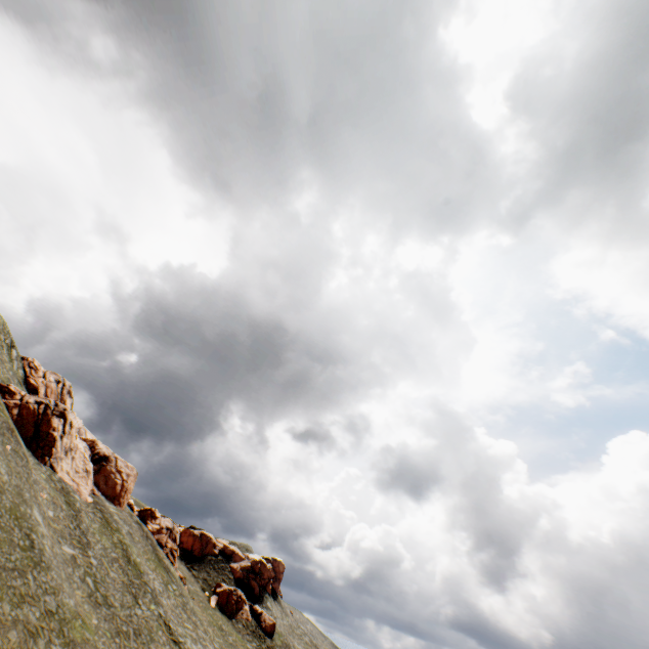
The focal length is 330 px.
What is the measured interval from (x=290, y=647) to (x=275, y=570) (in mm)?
19866

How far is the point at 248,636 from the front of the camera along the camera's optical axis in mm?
54258

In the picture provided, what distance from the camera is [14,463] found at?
103 ft

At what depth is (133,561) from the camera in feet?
131

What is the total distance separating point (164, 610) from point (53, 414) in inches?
1089

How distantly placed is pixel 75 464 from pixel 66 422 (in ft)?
19.3

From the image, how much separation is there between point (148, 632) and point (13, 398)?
31201mm

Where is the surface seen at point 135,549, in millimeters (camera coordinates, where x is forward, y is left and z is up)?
(42627, 24632, -29269)

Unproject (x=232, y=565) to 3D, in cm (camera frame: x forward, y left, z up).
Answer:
(6766, 1899, -4983)

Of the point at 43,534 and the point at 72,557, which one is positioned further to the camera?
the point at 72,557

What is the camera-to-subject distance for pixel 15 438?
3469 centimetres

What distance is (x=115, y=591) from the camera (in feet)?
107

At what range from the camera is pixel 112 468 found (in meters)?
51.6

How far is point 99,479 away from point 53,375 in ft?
93.3

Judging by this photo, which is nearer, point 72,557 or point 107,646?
point 107,646

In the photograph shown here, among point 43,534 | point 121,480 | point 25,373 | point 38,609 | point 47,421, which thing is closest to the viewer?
point 38,609

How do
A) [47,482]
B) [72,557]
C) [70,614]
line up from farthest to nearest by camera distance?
[47,482] → [72,557] → [70,614]

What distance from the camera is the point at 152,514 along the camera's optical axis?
190 ft

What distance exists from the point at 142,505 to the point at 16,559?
6115 centimetres

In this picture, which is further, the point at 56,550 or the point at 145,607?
the point at 145,607

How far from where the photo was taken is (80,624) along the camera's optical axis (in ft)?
82.4

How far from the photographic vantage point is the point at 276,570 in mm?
79601

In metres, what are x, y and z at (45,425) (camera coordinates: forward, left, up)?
(41.43, 35.35, -12.77)
